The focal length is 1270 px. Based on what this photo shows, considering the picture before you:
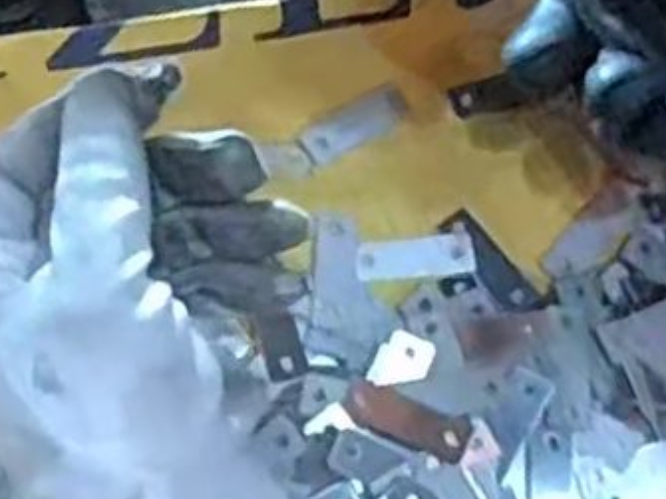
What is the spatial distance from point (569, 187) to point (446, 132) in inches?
1.56

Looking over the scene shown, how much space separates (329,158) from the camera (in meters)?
0.378

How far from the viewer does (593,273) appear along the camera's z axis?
0.374 meters

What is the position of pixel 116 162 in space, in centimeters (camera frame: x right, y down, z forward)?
(-4.7, -1.9, 27.5)

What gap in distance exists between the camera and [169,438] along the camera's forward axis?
253 millimetres

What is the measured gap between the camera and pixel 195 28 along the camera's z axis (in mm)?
370

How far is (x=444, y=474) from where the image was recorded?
343 millimetres

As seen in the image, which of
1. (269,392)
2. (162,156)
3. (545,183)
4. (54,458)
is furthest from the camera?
(545,183)

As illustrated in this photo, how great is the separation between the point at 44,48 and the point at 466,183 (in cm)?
13.0

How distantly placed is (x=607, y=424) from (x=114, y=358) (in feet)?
0.518

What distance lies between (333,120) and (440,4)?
49 millimetres

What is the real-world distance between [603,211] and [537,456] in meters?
0.079

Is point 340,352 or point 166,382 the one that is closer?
point 166,382

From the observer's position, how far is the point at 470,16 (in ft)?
1.292

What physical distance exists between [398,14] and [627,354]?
11.9cm

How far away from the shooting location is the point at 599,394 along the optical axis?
1.170ft

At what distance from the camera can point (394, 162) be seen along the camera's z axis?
15.00 inches

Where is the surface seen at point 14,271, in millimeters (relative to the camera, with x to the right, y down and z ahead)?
(-71, 5, 277)

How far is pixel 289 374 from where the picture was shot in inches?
13.85

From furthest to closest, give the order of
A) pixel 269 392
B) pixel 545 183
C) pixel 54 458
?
pixel 545 183
pixel 269 392
pixel 54 458

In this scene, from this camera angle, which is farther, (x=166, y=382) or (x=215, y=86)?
(x=215, y=86)

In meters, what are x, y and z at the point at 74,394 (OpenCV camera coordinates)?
(-0.052, 0.029, 0.250)

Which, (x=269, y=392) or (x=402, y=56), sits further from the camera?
(x=402, y=56)
